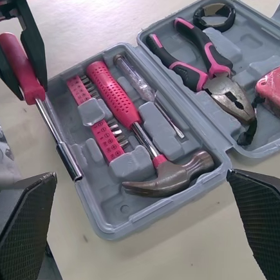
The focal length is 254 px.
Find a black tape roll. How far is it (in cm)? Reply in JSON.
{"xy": [215, 11], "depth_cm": 29.6}
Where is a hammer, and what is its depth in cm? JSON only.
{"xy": [117, 97], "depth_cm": 25.5}
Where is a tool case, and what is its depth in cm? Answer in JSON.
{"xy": [105, 222], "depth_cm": 19.6}
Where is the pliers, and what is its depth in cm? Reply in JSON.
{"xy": [217, 58], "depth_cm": 24.6}
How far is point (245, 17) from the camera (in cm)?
27.0
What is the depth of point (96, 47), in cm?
33.5
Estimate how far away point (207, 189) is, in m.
0.188
